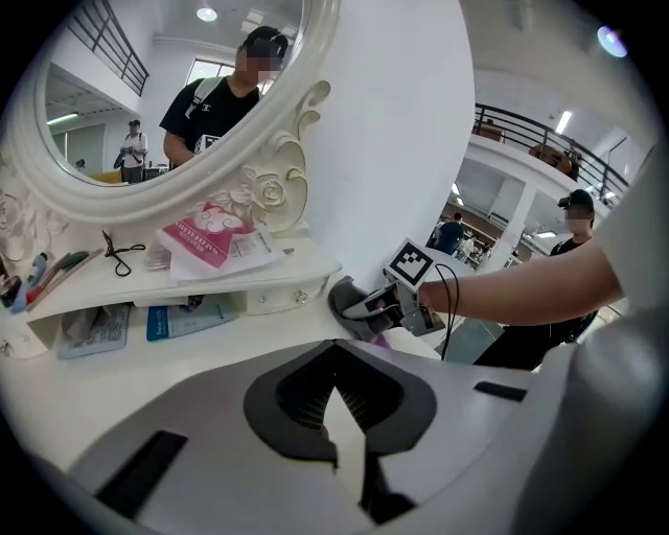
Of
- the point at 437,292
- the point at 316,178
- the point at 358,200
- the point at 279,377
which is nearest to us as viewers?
the point at 279,377

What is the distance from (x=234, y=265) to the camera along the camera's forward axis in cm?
18.5

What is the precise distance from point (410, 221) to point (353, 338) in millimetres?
780

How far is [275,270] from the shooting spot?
23.6 cm

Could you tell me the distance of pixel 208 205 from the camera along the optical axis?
0.669ft

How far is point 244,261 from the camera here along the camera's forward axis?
19.7 centimetres

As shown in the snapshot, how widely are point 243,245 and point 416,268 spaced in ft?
0.871

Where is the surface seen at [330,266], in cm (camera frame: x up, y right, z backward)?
(-0.2, -0.5, -30.2)

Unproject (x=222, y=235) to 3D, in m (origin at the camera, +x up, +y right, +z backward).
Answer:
(0.039, -0.141, -0.175)

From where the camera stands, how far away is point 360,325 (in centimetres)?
28.5

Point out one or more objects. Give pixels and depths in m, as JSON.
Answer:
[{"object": "cloth", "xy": [377, 340], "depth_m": 0.291}]

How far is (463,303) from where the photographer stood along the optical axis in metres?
0.232

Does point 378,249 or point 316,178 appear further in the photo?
point 378,249

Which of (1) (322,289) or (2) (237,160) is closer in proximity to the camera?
(2) (237,160)

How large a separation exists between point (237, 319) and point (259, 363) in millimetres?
207

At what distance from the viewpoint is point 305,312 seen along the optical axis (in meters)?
0.303

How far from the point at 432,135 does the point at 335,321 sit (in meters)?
0.847

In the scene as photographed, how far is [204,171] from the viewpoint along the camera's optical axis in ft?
0.552
